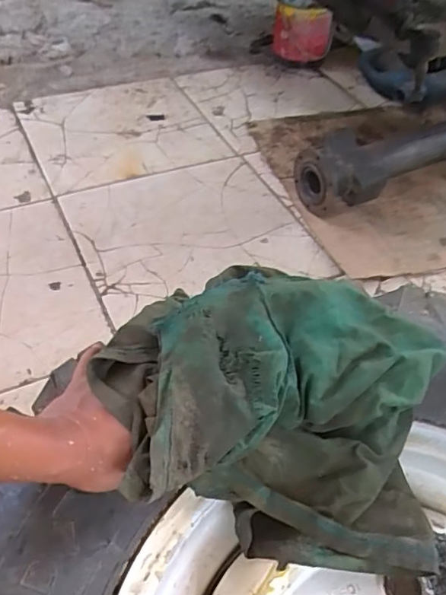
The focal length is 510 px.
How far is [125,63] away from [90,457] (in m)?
1.273

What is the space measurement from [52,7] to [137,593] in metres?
1.774

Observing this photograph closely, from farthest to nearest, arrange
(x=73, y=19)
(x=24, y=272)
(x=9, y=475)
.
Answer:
(x=73, y=19) > (x=24, y=272) > (x=9, y=475)

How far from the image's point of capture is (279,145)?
1130 millimetres

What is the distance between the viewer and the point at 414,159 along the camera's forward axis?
0.979 m

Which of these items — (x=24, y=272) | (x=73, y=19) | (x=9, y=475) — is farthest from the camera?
(x=73, y=19)

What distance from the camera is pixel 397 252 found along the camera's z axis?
0.919 m

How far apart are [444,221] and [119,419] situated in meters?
0.812

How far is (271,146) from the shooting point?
1.130 m

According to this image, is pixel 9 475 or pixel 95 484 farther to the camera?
pixel 95 484

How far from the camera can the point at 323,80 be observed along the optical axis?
1.355 m

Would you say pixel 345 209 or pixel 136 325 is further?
pixel 345 209

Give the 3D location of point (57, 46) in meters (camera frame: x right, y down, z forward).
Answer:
(-0.460, -0.696, 1.431)

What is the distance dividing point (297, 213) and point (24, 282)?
1.660ft

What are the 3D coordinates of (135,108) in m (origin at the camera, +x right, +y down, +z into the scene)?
(-0.206, -0.444, 1.205)

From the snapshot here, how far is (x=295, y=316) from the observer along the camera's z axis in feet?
1.449

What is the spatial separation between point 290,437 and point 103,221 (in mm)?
621

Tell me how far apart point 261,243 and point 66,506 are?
0.621 metres

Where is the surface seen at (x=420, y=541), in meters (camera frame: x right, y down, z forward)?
(0.158, 0.195, 0.401)

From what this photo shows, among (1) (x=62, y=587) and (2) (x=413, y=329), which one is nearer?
(1) (x=62, y=587)

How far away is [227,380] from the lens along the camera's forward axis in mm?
399

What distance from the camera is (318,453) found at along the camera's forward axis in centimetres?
43.4

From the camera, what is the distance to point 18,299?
2.582 feet
